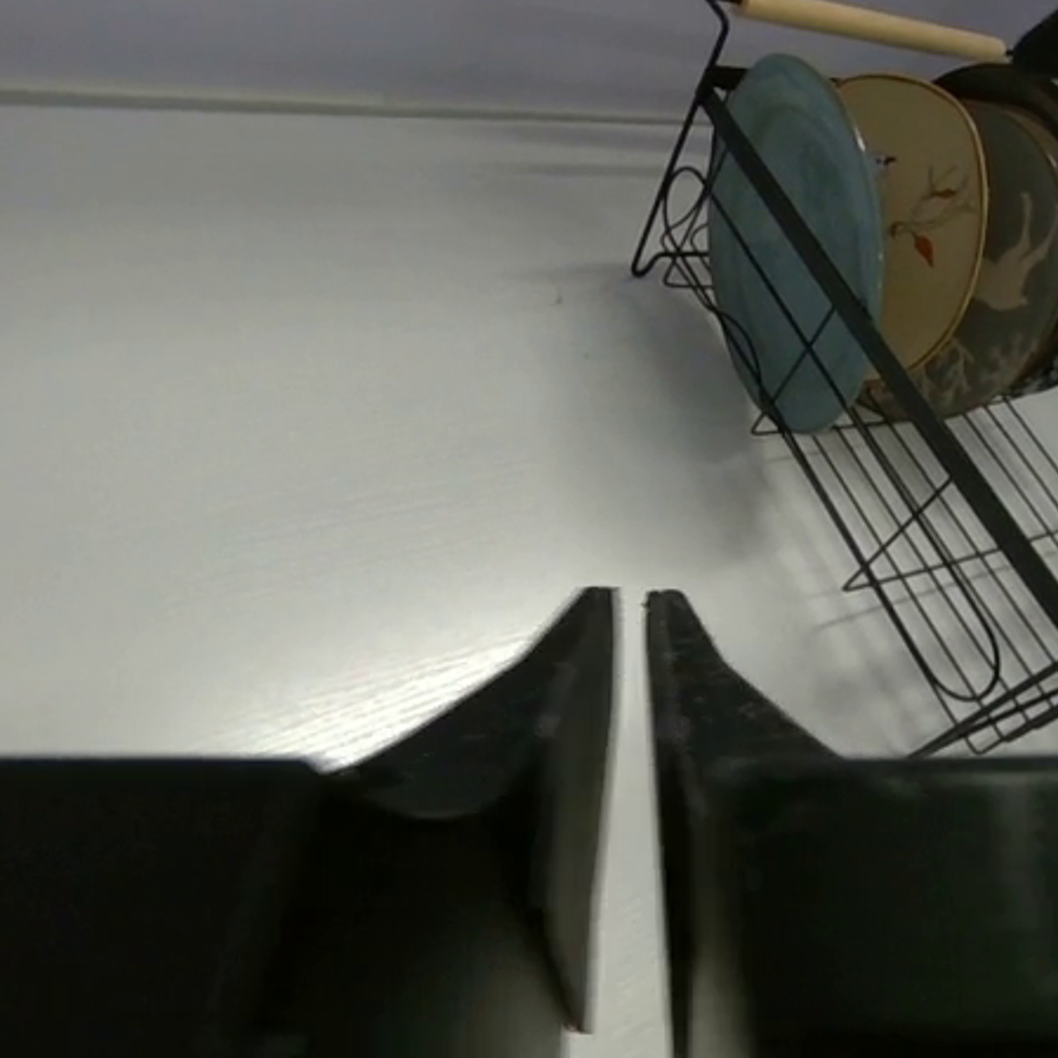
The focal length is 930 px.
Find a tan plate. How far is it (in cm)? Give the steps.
Pixel: (920, 133)
Edge pixels: (902, 75), (949, 338)
Apparent size = √((949 - 902)² + (338 - 75)²) = 267 px
True size ≈ 16.2 cm
Depth = focal length × true size / apparent size = 930 × 16.2 / 267 = 56.4 cm
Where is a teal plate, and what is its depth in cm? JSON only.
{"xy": [783, 104], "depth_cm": 50.5}
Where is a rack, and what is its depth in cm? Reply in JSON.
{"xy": [1035, 646], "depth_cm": 60.5}
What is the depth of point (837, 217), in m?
0.480
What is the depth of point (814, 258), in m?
0.486
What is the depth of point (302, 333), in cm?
51.0
